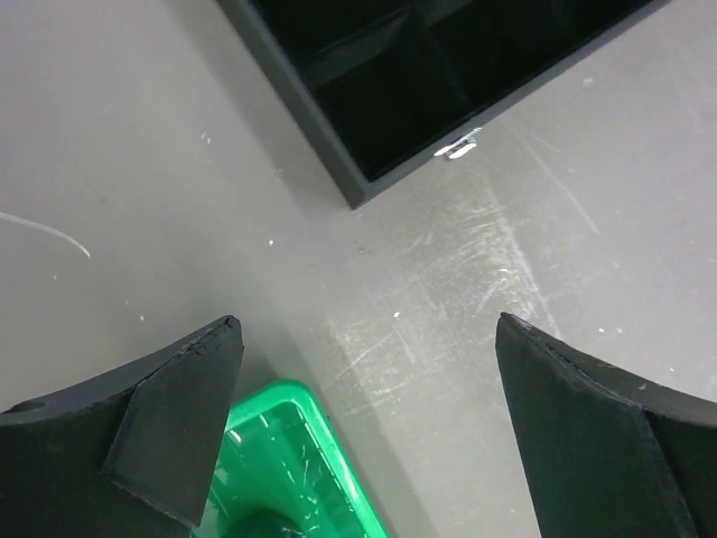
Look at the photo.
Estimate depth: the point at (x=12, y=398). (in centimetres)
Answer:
30.1
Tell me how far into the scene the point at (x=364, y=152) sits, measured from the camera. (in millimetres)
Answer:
314
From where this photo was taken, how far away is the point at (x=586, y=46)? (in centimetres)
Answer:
26.0
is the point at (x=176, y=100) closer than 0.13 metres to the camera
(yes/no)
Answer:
No.
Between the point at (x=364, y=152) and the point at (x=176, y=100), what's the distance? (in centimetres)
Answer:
13.8
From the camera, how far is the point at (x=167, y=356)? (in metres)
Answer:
0.105
